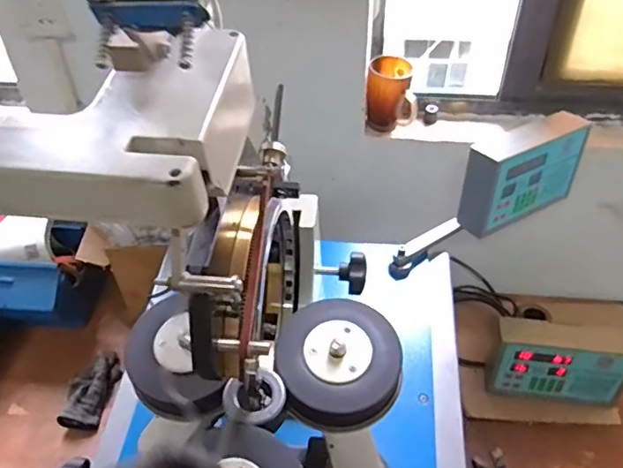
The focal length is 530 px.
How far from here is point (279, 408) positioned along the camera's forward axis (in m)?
0.52

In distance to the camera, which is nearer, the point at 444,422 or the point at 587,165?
the point at 444,422

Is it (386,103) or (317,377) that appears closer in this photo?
(317,377)

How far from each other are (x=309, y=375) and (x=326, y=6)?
624 millimetres

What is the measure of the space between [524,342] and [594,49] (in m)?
0.54

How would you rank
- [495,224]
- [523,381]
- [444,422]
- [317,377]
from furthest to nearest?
[523,381] → [495,224] → [444,422] → [317,377]

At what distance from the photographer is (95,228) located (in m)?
1.05

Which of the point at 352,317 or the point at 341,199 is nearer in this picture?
the point at 352,317

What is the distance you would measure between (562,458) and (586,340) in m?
0.21

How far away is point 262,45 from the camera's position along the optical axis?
0.93m

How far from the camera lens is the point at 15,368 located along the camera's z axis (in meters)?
1.01

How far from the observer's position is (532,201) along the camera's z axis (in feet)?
2.95

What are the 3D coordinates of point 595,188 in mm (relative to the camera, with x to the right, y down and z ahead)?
(528, -85, 993)

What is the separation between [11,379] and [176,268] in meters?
0.86

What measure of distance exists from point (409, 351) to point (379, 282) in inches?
5.16

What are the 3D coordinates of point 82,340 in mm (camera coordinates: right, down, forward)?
(-466, 216, 1087)

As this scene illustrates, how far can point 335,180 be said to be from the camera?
1.05 m

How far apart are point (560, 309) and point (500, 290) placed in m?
0.12

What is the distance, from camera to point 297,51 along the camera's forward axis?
3.083 ft

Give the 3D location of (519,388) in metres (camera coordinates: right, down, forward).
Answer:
(0.378, 0.282, 0.971)

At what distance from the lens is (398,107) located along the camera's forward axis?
96.3 centimetres

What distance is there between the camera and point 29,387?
1.03 m

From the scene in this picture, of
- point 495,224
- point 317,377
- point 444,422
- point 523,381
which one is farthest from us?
point 523,381
